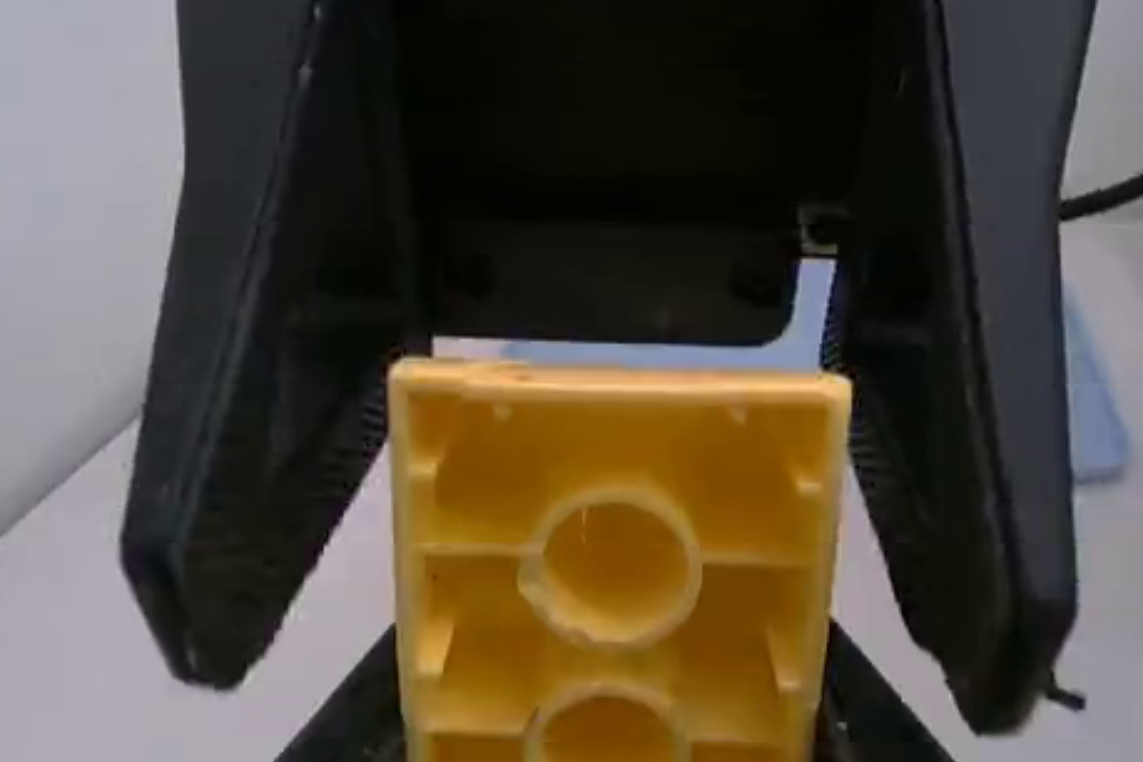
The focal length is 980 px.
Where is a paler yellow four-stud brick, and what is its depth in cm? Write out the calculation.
Pixel: (618, 534)
Endpoints: (399, 630), (825, 630)
Span in pixels = 825 - 399 = 426 px
Real span ≈ 3.1 cm
Distance = focal length · real span / span in pixels = 980 · 3.1 / 426 = 7.1 cm
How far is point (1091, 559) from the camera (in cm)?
49.9
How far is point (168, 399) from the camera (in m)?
0.067
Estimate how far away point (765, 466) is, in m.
0.068
